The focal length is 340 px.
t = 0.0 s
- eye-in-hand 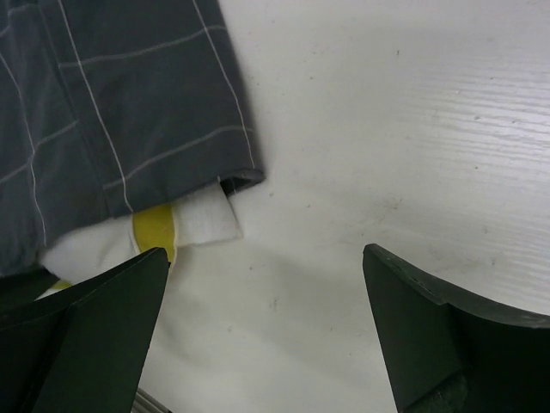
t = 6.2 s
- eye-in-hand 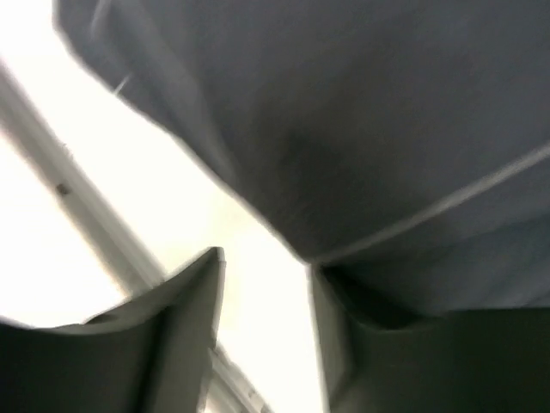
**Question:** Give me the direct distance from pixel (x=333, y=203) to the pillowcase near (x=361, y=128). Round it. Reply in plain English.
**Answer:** They're about 3 centimetres apart.

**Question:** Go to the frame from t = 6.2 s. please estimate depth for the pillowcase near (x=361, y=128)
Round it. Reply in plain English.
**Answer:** Its depth is about 13 centimetres.

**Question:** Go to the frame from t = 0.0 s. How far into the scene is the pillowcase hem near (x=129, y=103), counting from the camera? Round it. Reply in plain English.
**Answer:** Depth: 27 centimetres.

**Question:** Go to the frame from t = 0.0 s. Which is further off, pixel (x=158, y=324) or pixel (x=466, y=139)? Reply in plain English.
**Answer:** Pixel (x=158, y=324) is further.

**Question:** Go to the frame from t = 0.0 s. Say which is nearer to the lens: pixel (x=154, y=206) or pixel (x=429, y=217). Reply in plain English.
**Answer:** Going with pixel (x=429, y=217).

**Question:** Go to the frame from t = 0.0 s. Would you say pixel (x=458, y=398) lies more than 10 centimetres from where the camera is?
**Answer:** No

